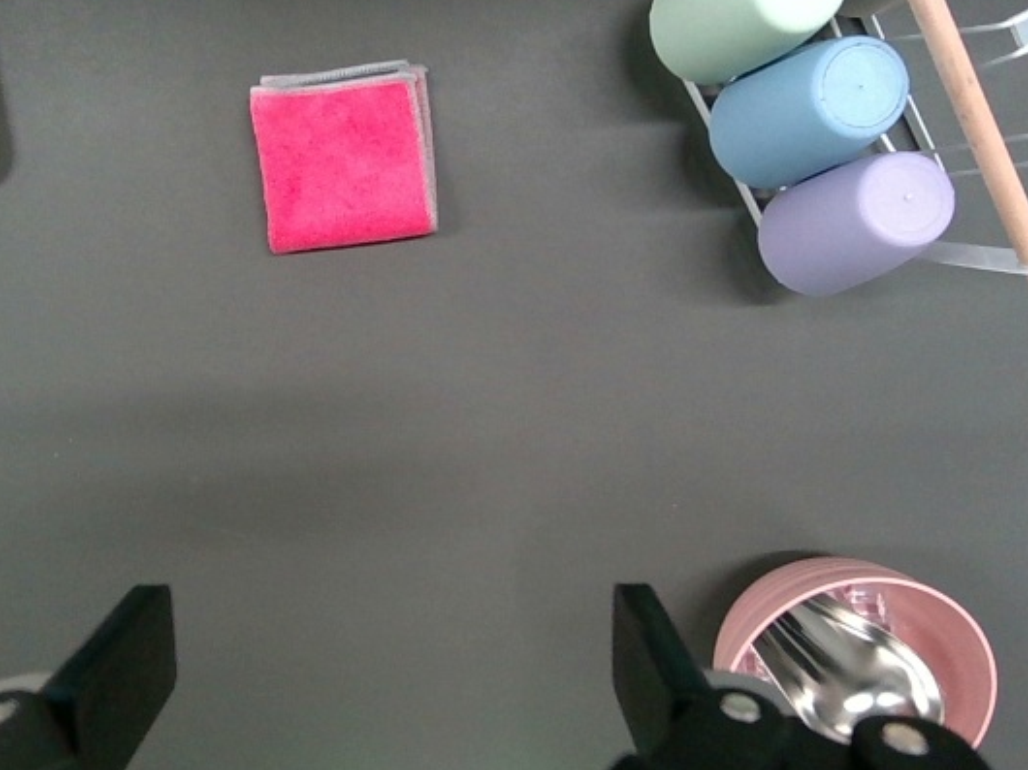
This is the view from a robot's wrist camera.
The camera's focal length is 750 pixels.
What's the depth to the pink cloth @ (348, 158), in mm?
The camera is 527 mm from the pink cloth @ (348, 158).
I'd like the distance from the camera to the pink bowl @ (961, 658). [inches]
Around 21 in.
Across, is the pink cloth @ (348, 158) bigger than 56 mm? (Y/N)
Y.
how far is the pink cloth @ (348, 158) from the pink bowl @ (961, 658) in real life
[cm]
Just about 57 cm.
